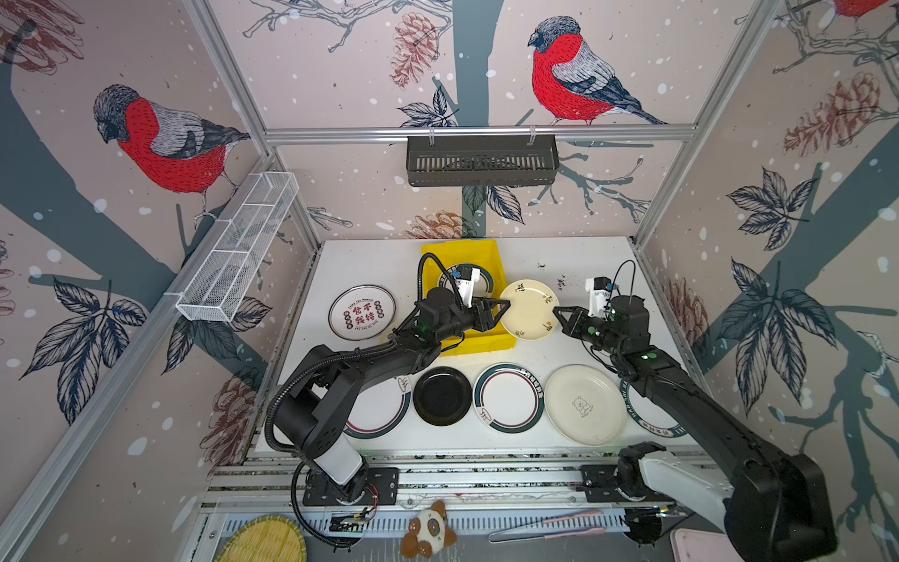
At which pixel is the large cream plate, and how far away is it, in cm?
(585, 403), 86.3 cm
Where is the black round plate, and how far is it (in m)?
(442, 395), 0.865 m
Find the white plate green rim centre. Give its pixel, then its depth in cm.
(508, 397), 86.5 cm
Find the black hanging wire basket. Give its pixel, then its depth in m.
(447, 160), 0.976 m
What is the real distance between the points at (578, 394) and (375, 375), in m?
0.566
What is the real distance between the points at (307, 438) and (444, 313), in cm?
31.8
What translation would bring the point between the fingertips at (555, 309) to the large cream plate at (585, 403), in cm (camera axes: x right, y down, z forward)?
8.7, 24.0, 3.1
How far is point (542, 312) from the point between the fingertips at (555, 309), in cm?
3.1
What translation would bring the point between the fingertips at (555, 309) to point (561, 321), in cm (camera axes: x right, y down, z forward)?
0.4, 2.2, -3.7
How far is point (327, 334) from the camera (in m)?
0.996
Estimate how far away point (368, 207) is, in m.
1.188
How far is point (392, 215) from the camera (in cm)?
122.0
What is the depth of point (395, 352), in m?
0.595
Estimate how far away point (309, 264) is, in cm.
125.8
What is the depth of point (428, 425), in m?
0.821
